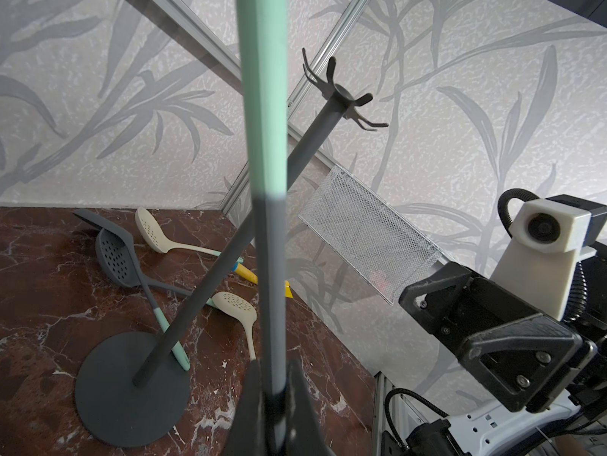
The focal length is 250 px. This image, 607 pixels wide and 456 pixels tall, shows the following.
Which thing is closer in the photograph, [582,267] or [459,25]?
[582,267]

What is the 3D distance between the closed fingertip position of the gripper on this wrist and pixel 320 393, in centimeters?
53.9

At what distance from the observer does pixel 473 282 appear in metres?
0.25

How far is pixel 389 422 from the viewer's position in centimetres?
63.1

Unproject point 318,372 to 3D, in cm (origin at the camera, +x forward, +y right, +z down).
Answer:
(60.3, 3.3, 31.5)

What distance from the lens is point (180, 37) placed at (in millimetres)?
454

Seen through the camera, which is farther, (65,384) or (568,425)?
(568,425)

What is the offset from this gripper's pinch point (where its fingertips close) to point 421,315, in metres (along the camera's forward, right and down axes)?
(0.140, 0.111, 0.022)

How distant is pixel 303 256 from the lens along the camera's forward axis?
87.9 cm

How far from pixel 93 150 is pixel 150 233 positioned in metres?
0.18

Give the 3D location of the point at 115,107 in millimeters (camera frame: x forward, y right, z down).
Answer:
(439, -347, -208)

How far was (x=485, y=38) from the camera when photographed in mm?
708

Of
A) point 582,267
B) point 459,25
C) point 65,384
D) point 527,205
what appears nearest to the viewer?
point 527,205

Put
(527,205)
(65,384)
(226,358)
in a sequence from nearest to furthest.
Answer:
1. (527,205)
2. (65,384)
3. (226,358)

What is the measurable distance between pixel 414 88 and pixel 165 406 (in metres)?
0.89

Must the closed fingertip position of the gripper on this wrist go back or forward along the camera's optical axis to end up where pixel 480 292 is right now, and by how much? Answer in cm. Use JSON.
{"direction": "forward", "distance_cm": 14.6}

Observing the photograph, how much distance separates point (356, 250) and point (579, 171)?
0.55 metres

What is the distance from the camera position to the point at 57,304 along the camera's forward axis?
317mm

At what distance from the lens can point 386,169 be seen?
2.608 ft

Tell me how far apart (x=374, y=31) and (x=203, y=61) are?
1.788ft

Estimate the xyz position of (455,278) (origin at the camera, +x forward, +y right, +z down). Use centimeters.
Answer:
(23.7, 13.1, 4.1)

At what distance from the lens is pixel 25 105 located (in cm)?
33.7

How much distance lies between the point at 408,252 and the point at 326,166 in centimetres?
34.6

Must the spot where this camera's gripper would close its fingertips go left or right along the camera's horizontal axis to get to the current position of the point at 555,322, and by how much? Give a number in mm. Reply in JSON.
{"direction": "right", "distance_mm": 186}

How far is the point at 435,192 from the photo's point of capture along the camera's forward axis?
2.489 feet

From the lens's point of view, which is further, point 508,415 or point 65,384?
point 508,415

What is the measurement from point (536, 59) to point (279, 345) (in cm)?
93.6
